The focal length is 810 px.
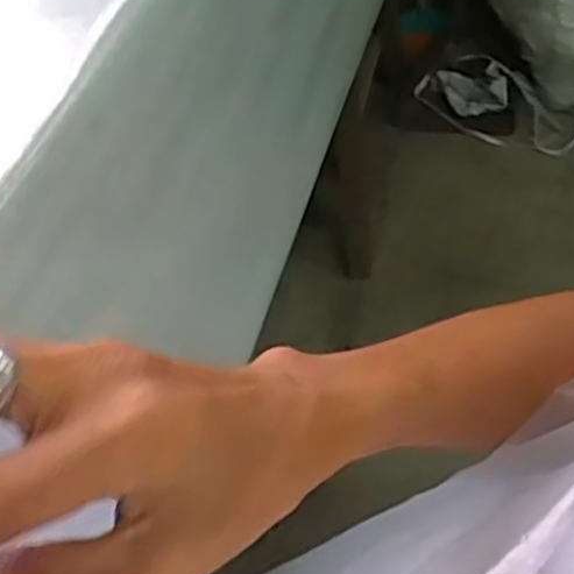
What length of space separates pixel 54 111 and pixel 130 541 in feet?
0.875

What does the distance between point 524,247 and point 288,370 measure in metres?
1.228

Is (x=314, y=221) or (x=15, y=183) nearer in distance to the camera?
(x=15, y=183)

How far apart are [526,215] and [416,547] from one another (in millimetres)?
1206

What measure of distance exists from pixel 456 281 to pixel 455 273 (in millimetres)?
16

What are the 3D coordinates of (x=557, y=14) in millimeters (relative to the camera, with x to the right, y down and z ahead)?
(508, -514, 1482)

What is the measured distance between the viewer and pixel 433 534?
31.6 cm

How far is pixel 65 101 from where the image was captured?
16.41 inches

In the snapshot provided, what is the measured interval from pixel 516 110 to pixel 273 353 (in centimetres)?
149.7

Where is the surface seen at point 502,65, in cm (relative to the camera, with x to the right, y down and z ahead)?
(44.4, -45.6, 163.3)

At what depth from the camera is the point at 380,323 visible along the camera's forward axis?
141.7cm

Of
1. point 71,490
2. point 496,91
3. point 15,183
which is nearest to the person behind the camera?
point 71,490

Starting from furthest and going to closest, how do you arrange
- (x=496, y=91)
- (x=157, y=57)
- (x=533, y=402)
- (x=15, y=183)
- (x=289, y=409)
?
(x=496, y=91)
(x=157, y=57)
(x=15, y=183)
(x=533, y=402)
(x=289, y=409)

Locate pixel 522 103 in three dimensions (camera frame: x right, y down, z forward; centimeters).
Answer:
(48.4, -38.0, 163.0)

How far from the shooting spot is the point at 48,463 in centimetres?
17.5

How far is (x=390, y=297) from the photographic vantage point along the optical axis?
140.3cm

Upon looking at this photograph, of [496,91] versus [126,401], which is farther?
[496,91]

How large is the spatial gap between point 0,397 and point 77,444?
0.79 inches

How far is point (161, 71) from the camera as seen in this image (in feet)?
1.635

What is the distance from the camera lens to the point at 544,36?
154.5 cm

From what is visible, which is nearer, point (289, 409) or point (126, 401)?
point (126, 401)

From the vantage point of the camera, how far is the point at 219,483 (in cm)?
20.4

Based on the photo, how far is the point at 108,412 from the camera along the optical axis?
18.6 centimetres
